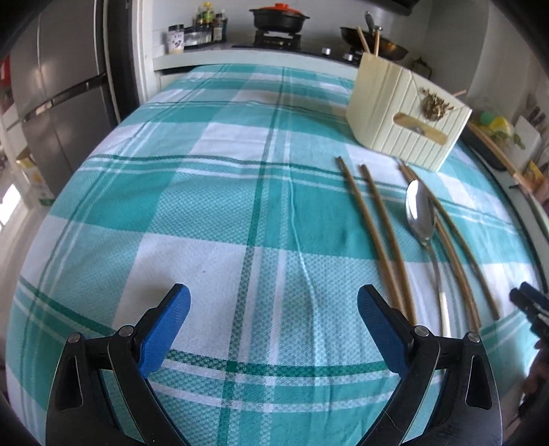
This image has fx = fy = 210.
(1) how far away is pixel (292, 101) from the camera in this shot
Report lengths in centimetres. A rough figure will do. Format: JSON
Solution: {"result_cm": 33}
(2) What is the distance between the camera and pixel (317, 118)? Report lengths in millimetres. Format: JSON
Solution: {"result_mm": 291}
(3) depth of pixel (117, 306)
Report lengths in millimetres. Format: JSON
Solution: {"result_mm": 103}
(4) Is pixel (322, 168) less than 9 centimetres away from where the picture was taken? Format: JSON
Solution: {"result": false}
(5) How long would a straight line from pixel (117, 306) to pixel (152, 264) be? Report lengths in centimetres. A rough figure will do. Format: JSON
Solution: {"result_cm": 4}
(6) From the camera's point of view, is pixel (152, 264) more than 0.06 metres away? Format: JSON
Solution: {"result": true}
